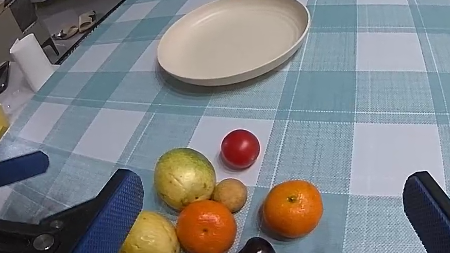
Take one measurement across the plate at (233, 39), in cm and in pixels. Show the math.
Physical span ≈ 19.5 cm
Edge pixels: (159, 62), (309, 16)
Apparent span = √((309 − 159)² + (62 − 16)²) = 157 px
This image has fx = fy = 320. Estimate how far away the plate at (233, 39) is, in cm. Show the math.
Distance from the camera = focal length × physical span ÷ apparent span = 320 × 19.5 ÷ 157 = 39.7 cm
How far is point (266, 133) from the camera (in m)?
0.29
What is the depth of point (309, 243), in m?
0.20
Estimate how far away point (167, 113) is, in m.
0.33
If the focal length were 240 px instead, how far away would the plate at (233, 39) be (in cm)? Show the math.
Distance from the camera = focal length × physical span ÷ apparent span = 240 × 19.5 ÷ 157 = 29.8 cm
